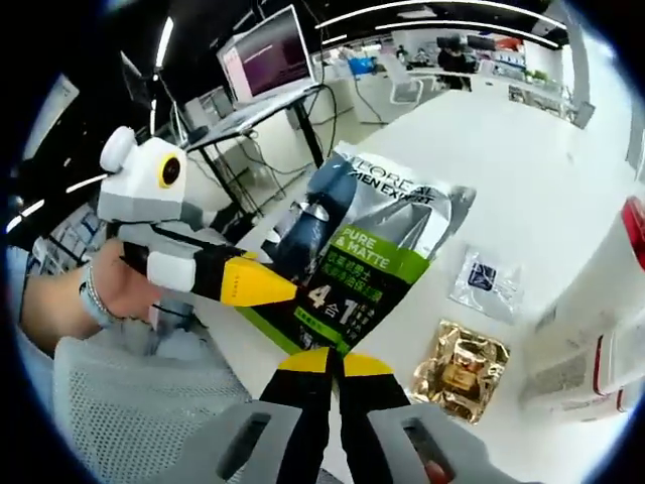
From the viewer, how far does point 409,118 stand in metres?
0.430

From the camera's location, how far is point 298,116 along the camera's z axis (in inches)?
23.13

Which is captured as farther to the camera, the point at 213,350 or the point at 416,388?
the point at 213,350

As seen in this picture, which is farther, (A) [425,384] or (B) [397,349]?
(B) [397,349]

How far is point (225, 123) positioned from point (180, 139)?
2.190ft

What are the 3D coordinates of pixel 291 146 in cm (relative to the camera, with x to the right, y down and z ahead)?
(-39.7, -94.3, 170.6)

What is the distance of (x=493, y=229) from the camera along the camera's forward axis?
173mm

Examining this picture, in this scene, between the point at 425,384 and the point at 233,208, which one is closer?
the point at 425,384

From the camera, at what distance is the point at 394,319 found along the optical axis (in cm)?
15.2

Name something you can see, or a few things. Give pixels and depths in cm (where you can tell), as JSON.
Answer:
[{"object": "clear sachet", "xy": [488, 282]}, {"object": "gold sachet", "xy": [462, 368], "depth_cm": 11.1}, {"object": "monitor", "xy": [266, 55]}, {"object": "white table", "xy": [524, 161]}]

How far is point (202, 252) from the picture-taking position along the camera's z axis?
0.104 m

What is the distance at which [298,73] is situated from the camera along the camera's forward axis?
1.226 feet

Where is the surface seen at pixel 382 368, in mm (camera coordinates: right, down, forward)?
(21, 52, 83)

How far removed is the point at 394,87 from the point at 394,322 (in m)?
2.211

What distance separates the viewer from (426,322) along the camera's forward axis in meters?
0.143

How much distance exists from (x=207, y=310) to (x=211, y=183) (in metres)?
1.480

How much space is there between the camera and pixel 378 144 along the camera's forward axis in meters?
0.355

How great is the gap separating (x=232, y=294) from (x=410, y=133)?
0.421m
